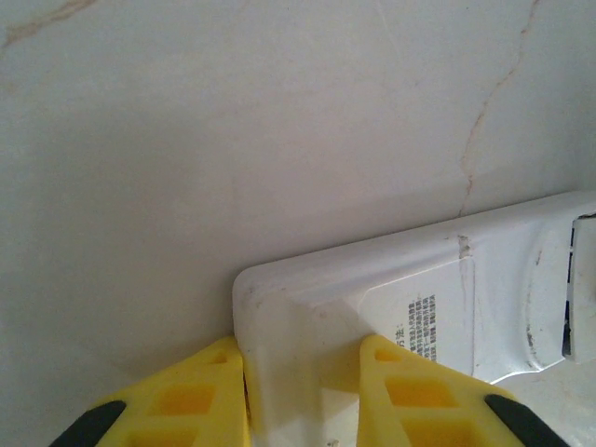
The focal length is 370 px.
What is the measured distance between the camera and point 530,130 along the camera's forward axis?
0.402 feet

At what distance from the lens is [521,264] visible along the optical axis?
0.106 metres

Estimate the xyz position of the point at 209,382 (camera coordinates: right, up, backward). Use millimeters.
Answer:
(-18, -31, -71)

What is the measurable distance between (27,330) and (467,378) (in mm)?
87

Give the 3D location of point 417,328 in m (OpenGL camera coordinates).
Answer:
(0.030, -0.027, -0.092)

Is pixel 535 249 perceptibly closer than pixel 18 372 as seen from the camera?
No

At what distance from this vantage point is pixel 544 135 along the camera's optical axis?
12.6cm

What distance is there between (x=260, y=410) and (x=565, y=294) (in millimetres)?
104

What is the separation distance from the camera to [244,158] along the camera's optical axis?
3.30 inches

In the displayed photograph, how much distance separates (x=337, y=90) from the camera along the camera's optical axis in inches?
3.57

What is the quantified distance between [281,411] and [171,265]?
0.041m

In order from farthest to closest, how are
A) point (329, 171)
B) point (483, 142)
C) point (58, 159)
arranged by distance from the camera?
point (483, 142) → point (329, 171) → point (58, 159)

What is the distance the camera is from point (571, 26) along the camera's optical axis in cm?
12.2

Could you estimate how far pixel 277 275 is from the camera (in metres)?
0.082

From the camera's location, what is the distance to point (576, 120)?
13.2 centimetres

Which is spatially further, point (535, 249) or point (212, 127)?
point (535, 249)

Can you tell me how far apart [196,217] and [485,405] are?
0.066m

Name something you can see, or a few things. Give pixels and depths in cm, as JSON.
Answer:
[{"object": "remote control", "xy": [372, 279], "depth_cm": 8.4}, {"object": "small printed label", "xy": [421, 326], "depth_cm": 9.3}, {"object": "tabletop", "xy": [233, 140], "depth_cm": 8.2}]
